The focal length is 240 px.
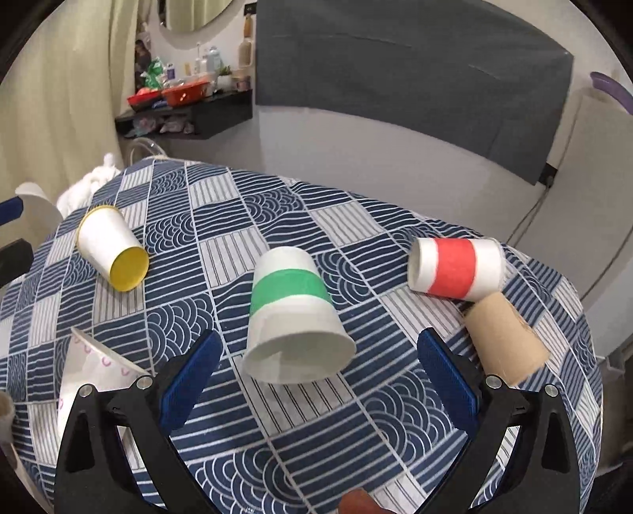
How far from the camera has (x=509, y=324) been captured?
155 millimetres

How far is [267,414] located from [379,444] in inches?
3.44

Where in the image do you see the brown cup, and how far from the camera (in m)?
(504, 339), 0.151 m

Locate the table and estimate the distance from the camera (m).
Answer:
(277,435), 0.142 m

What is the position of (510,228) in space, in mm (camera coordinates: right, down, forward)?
(809, -145, 756)

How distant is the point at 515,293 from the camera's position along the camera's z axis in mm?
241

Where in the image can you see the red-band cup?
[455,272]

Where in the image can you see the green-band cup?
(294, 312)

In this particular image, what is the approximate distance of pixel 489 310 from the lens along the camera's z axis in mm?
175

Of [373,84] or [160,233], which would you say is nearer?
[160,233]

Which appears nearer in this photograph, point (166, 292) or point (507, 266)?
point (166, 292)

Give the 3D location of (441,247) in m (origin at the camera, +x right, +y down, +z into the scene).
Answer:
(0.120, -0.015, 0.208)

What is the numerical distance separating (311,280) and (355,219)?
0.569ft

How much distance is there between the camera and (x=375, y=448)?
138 mm

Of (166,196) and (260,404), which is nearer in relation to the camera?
(260,404)

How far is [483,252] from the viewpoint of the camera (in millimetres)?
194

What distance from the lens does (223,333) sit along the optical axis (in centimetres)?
19.3

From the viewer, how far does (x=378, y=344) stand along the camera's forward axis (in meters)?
0.199

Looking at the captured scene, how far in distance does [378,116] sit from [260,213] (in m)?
0.667

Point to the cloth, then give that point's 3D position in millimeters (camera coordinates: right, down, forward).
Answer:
(221,252), at (-102, -12, 257)

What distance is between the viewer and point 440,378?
84 millimetres

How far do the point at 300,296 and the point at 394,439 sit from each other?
133 mm
